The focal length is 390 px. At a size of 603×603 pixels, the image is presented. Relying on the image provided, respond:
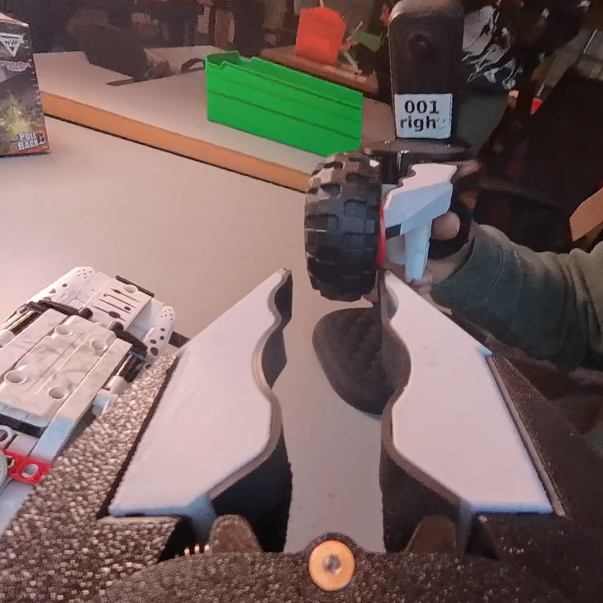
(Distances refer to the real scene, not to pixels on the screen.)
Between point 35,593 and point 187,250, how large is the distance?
42.4 centimetres

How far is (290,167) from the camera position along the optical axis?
0.662 m

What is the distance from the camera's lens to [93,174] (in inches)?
21.95

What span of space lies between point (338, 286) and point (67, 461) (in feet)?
0.304

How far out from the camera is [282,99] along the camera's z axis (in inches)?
27.90

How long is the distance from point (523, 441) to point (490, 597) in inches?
1.25

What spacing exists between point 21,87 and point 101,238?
230 mm

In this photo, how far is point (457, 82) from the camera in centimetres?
24.8

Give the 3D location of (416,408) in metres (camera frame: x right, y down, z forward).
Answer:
(0.024, 0.022, 0.078)

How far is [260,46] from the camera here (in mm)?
2597

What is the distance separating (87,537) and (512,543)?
0.063 metres

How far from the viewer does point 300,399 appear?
0.312m

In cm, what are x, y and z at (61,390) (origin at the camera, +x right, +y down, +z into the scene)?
(-10.0, 3.9, 17.8)

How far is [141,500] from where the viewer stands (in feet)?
0.216

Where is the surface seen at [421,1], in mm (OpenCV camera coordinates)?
(75, -181, 239)

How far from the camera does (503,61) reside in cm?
105.5

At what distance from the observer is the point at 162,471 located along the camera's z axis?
0.230 ft
